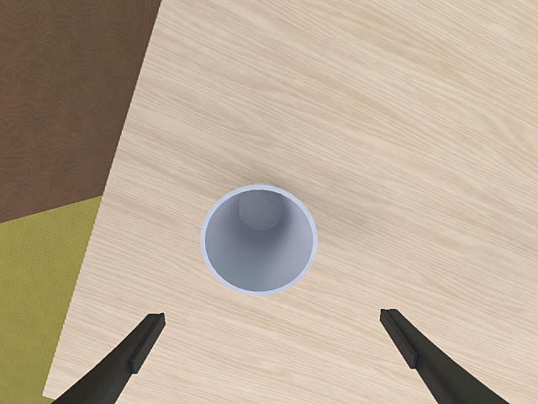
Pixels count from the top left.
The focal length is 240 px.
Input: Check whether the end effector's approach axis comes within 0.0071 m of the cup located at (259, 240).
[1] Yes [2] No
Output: 2
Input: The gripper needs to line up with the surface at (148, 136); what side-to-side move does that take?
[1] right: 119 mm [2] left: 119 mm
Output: 2
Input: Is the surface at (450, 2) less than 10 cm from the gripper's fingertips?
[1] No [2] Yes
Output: 1
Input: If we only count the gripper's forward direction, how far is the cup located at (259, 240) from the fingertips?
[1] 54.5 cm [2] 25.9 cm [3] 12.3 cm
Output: 3
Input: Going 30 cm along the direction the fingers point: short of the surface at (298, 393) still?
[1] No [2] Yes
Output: 1
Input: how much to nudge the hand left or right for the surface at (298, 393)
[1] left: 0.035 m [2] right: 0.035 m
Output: 2
